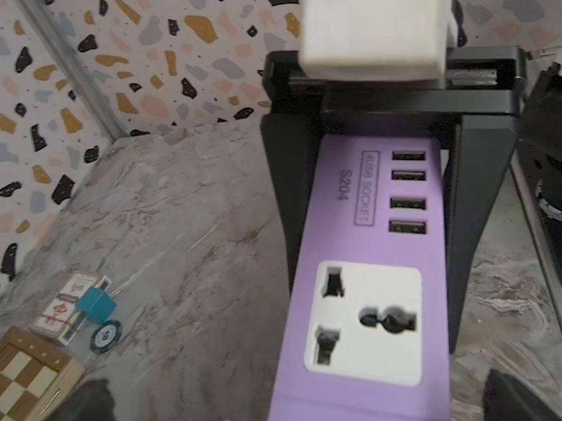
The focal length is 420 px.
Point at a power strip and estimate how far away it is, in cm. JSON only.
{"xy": [359, 404], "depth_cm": 10.6}
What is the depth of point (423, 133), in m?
0.160
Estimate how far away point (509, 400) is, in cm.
8.2
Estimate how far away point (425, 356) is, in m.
0.111
